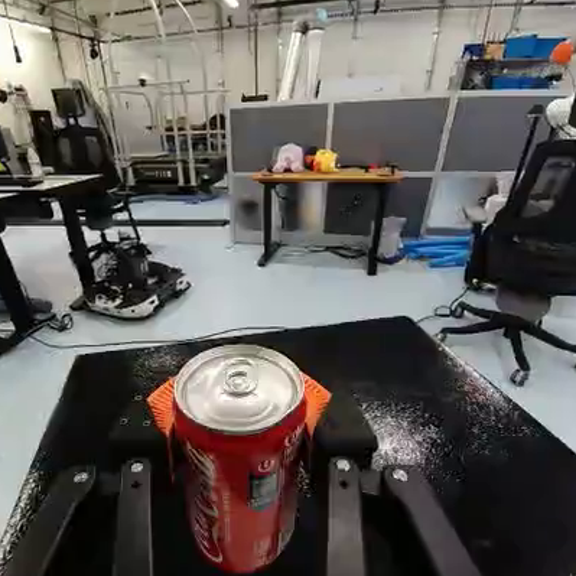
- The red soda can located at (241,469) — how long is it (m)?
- ~0.115 m
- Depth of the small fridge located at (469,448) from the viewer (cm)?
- ~30.3 cm
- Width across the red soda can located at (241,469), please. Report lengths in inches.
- ~1.8 in
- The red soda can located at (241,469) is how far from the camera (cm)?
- ~13.6 cm
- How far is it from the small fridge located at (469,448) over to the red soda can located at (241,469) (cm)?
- ~26.7 cm
